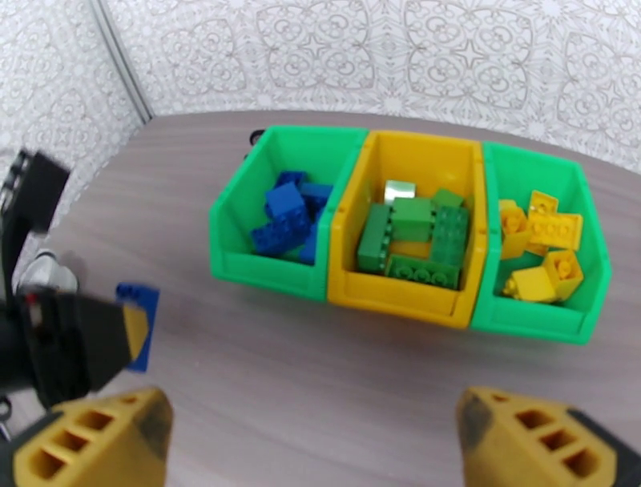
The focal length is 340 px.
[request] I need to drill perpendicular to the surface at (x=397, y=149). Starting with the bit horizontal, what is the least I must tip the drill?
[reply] About 3 deg
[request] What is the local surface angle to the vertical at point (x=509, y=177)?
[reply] About 3 deg
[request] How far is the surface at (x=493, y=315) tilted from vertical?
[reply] About 44 deg
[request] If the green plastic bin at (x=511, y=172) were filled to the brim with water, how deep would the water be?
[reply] About 77 millimeters
